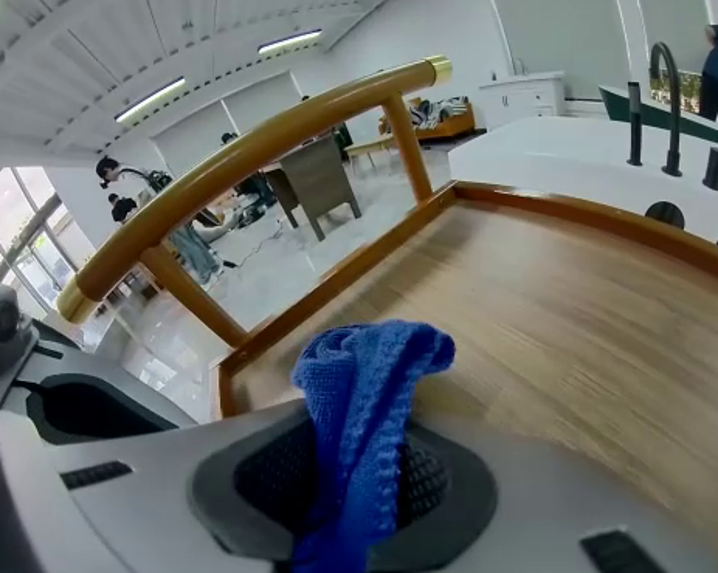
Input: In this picture, how far from the camera is the spot at (179, 113)?
Output: ~10.8 feet
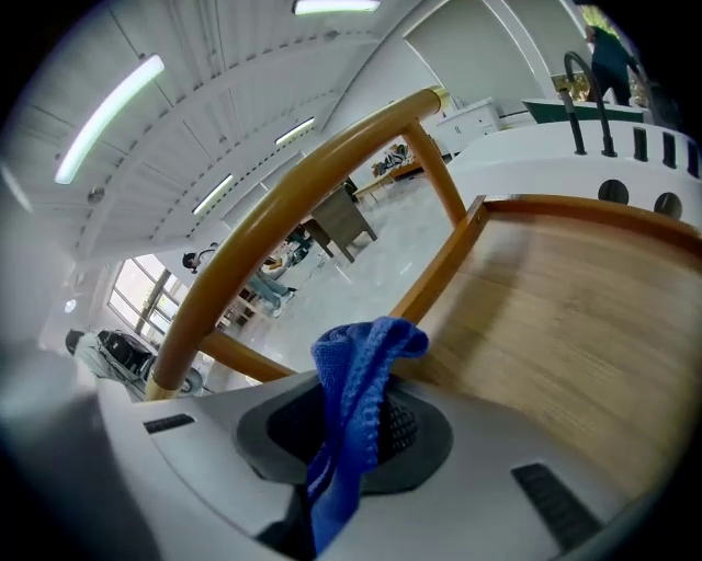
Input: In this picture, how far from the camera is the curved top rail at (296, 197)?
Output: ~0.3 feet
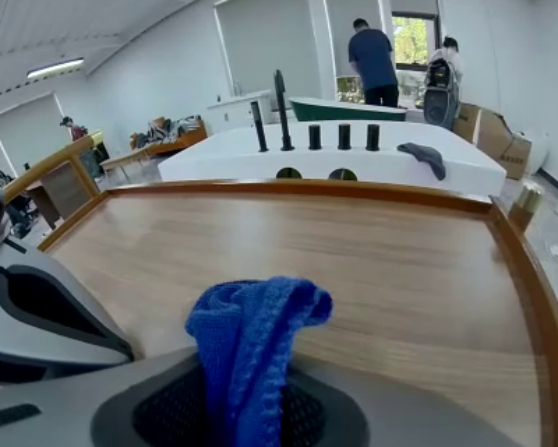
Input: In this picture, how far from the camera is the bunched blue knitted cloth at (249, 320)?
Output: ~0.3 feet
